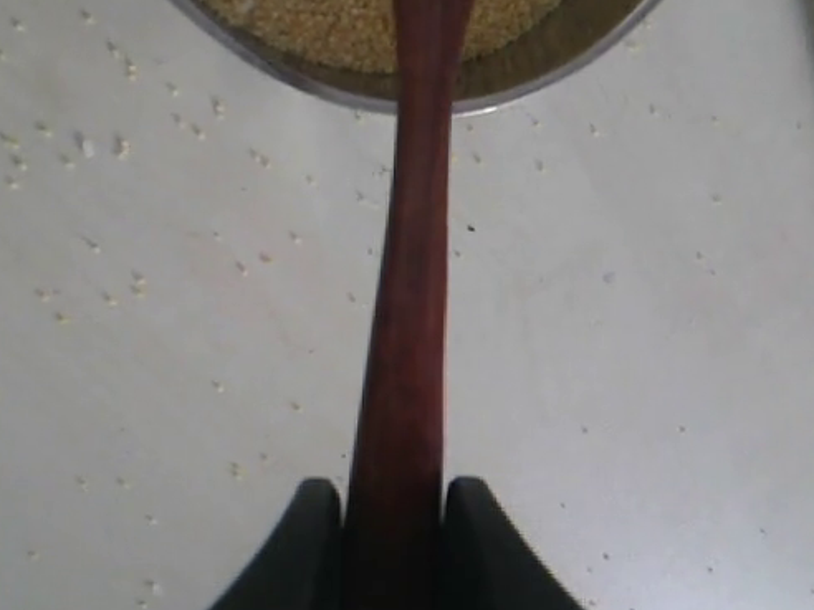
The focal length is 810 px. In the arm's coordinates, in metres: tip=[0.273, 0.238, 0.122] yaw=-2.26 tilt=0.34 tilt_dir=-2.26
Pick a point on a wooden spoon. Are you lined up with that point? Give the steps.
Wooden spoon: pixel (407, 291)
Spot straight below the gripper: (391, 538)
Gap right in the image ≈ 0.002 m
Gap up in the image ≈ 0.037 m
Image right, in the arm's axes = (cos(yaw), sin(yaw)) = (cos(-2.26), sin(-2.26)) = (-0.636, -0.772)
Image up, in the arm's axes = (-sin(yaw), cos(yaw)) = (0.772, -0.636)
Move = gap right * image right + gap up * image up = 0.002 * (-0.636, -0.772) + 0.037 * (0.772, -0.636) = (0.027, -0.025) m
New position = tip + move = (0.273, 0.238) + (0.027, -0.025) = (0.300, 0.213) m
Distance to move = sqrt(0.027^2 + (-0.025)^2) = 0.037 m
Lined up (within 0.02 m)? 0.037 >= 0.02, so no
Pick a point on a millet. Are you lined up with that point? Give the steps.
Millet: pixel (318, 0)
Spot straight below the gripper: (391, 538)
Gap right in the image ≈ 0.011 m (measured in the arm's xy plane; from this camera angle, the point appears left of the landing spot)
Gap up in the image ≈ 0.074 m
Image right, in the arm's axes = (cos(yaw), sin(yaw)) = (cos(-2.26), sin(-2.26)) = (-0.636, -0.772)
Image up, in the arm's axes = (-sin(yaw), cos(yaw)) = (0.772, -0.636)
Move = gap right * image right + gap up * image up = 0.011 * (-0.636, -0.772) + 0.074 * (0.772, -0.636) = (0.050, -0.056) m
New position = tip + move = (0.273, 0.238) + (0.050, -0.056) = (0.323, 0.182) m
Distance to move = sqrt(0.050^2 + (-0.056)^2) = 0.075 m
Lined up (within 0.02 m)? 0.075 >= 0.02, so no
